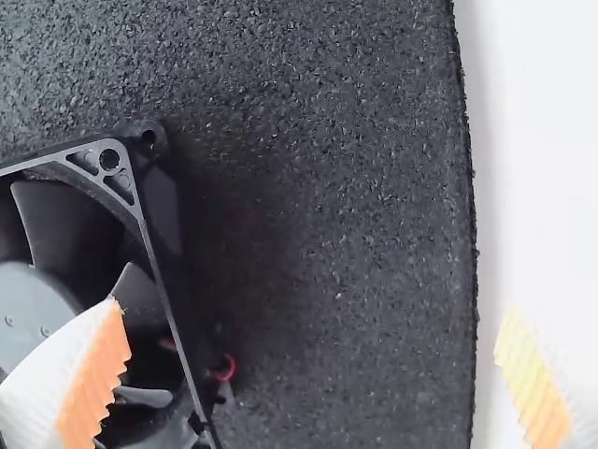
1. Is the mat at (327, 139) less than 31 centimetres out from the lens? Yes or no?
Yes.
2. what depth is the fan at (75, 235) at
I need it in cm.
11.4
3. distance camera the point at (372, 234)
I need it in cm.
13.7
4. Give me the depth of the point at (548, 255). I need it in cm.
13.9
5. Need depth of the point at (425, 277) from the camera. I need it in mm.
141
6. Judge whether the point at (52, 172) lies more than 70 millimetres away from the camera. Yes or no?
Yes.
